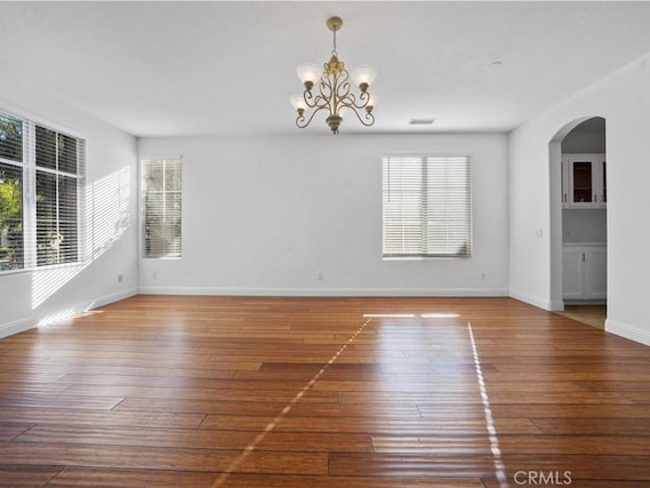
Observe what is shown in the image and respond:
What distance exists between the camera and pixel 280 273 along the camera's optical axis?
603cm

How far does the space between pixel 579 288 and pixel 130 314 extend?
6362mm

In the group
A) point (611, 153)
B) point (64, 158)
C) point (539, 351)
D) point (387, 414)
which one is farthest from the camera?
point (64, 158)

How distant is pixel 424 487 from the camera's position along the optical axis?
56.0 inches

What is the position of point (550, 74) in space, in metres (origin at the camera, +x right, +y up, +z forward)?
(2.37, 1.78, 3.74)

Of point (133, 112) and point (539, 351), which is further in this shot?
point (133, 112)

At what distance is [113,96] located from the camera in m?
4.20

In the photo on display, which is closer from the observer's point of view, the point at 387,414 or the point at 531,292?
the point at 387,414

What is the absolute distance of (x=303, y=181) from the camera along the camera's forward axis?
5990mm

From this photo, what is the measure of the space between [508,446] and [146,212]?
6.17m

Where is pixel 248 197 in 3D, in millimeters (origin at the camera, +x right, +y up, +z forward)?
(-1324, 810, 6015)

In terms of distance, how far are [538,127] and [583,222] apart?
171cm

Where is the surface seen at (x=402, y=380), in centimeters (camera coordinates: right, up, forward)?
(55, -96, 248)

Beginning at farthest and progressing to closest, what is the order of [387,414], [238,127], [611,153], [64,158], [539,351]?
[238,127], [64,158], [611,153], [539,351], [387,414]

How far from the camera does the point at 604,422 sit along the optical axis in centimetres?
191

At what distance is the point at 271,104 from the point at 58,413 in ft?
12.6

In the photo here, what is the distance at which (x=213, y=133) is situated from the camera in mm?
5801

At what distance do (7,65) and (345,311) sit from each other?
456 centimetres

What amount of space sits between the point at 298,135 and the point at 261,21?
10.5ft

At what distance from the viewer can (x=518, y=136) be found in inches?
221

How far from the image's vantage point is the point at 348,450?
1.65 metres

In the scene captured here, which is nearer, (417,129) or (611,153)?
(611,153)

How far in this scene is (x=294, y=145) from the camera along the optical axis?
19.6 feet
